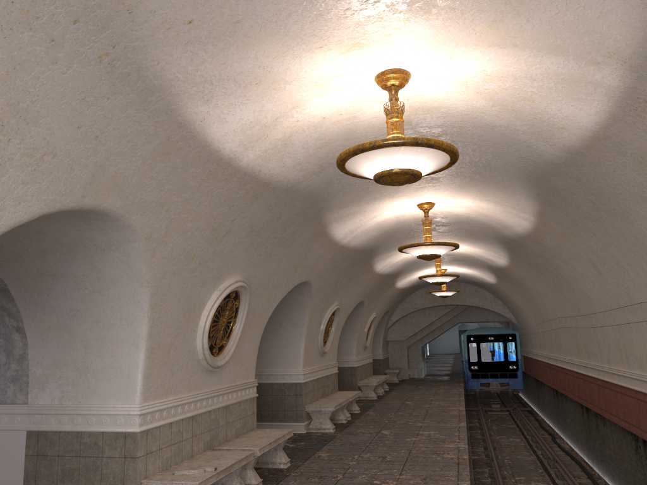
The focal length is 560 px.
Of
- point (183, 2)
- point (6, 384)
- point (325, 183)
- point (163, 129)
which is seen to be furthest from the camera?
point (325, 183)

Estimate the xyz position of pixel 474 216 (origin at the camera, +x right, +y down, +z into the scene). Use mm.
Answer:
(2696, -467, 9984)

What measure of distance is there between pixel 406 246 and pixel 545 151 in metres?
3.49

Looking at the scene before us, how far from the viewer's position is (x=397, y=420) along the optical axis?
40.6 ft

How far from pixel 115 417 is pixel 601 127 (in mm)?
5233

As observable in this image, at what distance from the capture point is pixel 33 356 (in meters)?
5.88

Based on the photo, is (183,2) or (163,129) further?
(163,129)

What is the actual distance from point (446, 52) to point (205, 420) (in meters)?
5.11

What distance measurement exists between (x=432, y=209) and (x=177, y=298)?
528 cm

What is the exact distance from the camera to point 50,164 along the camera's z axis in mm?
3628

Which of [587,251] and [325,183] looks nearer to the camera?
[325,183]

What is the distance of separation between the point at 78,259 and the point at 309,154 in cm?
254

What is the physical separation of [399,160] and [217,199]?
2087 mm

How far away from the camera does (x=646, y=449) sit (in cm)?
826

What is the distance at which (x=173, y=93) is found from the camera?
3965mm

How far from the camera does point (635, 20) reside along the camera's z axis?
3.26m

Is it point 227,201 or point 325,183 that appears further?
point 325,183

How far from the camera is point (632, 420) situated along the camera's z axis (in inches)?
335

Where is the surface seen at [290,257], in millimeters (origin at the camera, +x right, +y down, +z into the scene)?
(-496, 226, 8545)

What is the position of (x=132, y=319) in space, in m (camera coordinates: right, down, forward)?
(-1.90, 0.77, 5.57)

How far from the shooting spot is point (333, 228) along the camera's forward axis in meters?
8.95

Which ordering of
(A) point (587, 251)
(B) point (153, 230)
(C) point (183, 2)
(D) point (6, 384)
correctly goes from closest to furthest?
(C) point (183, 2) < (B) point (153, 230) < (D) point (6, 384) < (A) point (587, 251)

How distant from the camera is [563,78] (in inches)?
167
